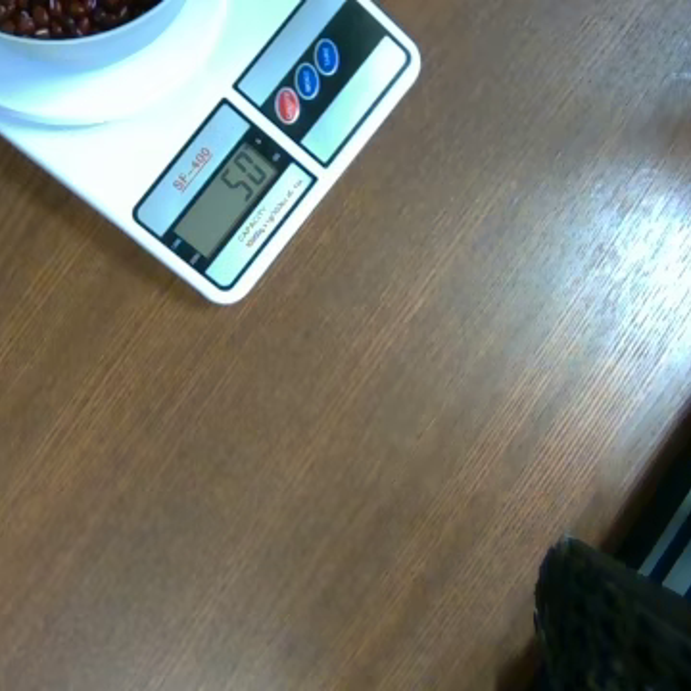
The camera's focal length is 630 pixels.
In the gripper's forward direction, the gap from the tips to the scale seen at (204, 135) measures 0.220m.
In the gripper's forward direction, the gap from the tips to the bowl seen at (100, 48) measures 0.184m.
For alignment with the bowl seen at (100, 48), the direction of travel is left.
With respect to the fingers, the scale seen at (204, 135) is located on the left.
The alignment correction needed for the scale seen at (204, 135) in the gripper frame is 0.024m left and 0.035m up.
